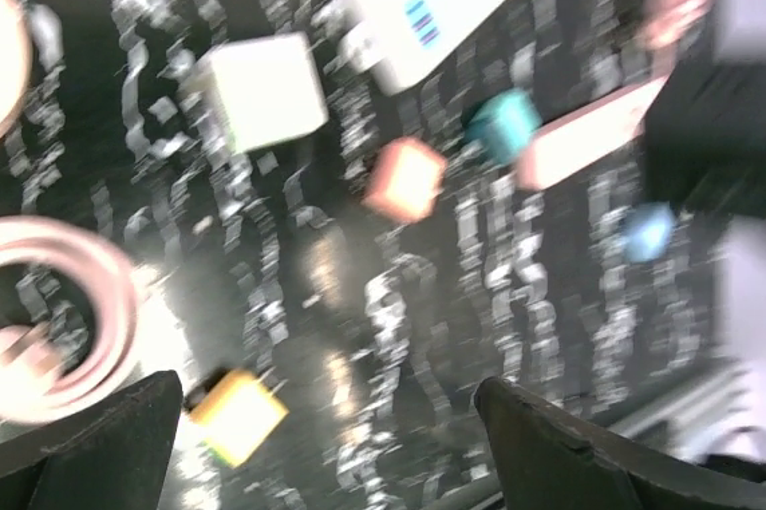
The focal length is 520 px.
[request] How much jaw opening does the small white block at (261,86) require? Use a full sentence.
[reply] The breadth of the small white block at (261,86) is about 0.066 m.
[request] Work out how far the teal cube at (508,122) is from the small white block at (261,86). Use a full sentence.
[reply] The small white block at (261,86) lies at a distance from the teal cube at (508,122) of about 0.212 m.
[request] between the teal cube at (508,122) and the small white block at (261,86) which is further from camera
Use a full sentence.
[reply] Of the two, the teal cube at (508,122) and the small white block at (261,86), the farther is the teal cube.
